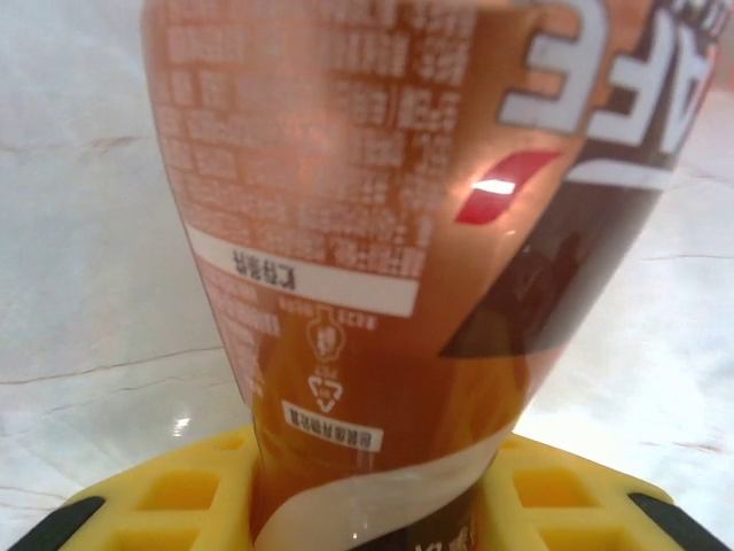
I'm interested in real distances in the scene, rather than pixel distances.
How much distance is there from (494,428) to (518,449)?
0.021 metres

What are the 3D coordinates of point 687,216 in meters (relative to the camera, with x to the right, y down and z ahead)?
(0.079, -0.015, 0.108)

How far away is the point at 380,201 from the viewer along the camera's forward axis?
0.146 ft

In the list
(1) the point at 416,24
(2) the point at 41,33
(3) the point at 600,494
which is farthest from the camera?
(2) the point at 41,33

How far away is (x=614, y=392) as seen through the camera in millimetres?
113

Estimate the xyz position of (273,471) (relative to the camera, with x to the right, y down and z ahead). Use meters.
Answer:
(-0.013, 0.028, 0.065)

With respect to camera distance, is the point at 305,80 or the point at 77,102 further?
the point at 77,102

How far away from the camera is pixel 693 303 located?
11.2 centimetres

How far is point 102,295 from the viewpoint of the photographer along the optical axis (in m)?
0.100

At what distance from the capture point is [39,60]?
0.092m

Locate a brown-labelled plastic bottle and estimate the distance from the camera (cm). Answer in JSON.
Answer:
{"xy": [401, 231], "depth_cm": 4.5}

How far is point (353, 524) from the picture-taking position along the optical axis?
0.193ft

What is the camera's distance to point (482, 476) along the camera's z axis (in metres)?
0.068

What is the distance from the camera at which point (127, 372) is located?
0.103 meters

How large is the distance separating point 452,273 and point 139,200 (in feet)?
0.257

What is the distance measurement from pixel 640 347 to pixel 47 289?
14.1 centimetres

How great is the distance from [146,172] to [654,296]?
123mm

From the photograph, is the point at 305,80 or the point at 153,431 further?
the point at 153,431
